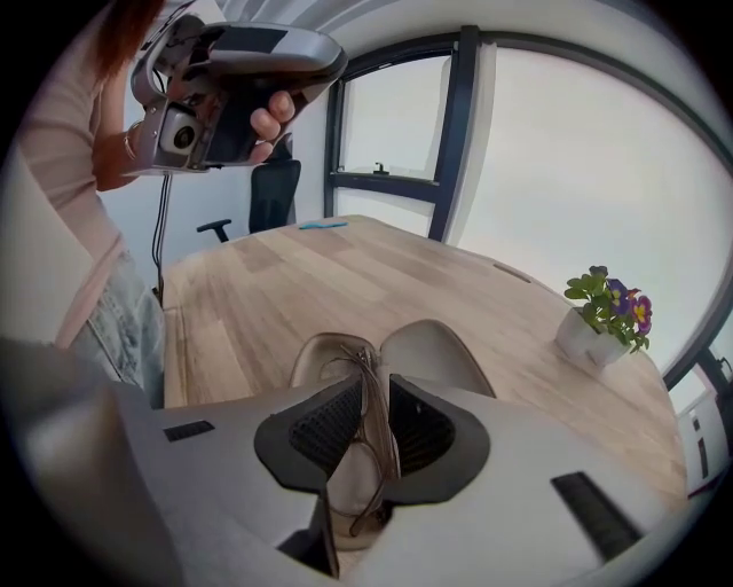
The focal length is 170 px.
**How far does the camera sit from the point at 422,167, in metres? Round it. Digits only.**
0.78

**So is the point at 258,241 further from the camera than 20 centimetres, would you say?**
yep

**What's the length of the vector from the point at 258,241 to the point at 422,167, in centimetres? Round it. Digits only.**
85

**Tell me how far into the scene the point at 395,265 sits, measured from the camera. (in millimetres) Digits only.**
374

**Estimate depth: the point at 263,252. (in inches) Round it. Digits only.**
15

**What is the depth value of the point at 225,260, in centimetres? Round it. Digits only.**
33

